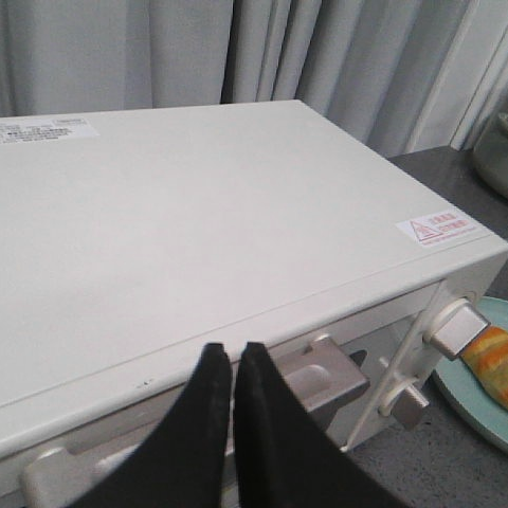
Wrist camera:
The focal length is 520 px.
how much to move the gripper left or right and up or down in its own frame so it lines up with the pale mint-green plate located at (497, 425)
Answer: 22.2 centimeters right and 23.3 centimeters down
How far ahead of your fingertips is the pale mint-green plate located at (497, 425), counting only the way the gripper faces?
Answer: approx. 25.5 centimeters
